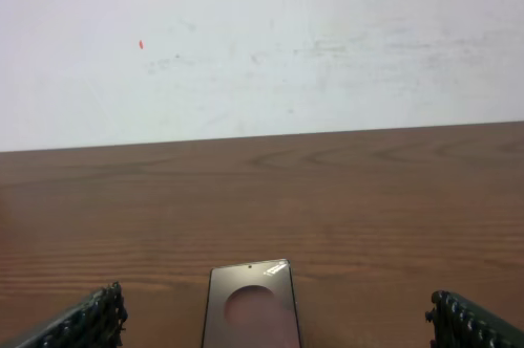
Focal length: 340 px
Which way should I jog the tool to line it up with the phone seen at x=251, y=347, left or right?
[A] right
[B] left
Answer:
B
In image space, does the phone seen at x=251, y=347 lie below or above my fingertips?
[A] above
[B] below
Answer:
B
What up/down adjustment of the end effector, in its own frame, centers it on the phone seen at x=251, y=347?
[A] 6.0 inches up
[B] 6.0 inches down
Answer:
B
